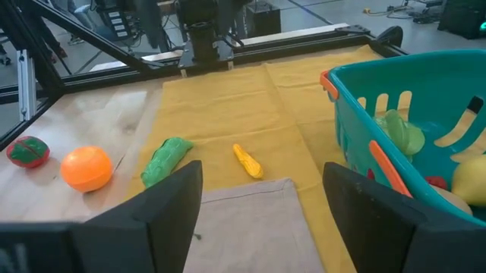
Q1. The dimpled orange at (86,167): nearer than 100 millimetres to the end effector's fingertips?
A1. No.

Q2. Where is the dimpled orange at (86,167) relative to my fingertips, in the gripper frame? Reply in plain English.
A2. In the end effector's own frame, reaching the dimpled orange at (86,167) takes a move of 19.0 centimetres to the left, 7.9 centimetres down and 15.7 centimetres forward.

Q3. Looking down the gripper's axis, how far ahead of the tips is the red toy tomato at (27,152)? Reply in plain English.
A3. Along the tool axis, the red toy tomato at (27,152) sits beyond the tool tip by 21.1 centimetres.

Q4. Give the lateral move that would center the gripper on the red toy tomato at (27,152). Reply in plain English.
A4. Measured left/right from the fingertips, the red toy tomato at (27,152) sits 30.6 centimetres to the left.

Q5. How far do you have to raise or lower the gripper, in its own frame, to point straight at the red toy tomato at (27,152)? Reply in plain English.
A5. The TCP, moving up or down in the gripper's own frame to center on the red toy tomato at (27,152), needs to go 8.5 centimetres down.

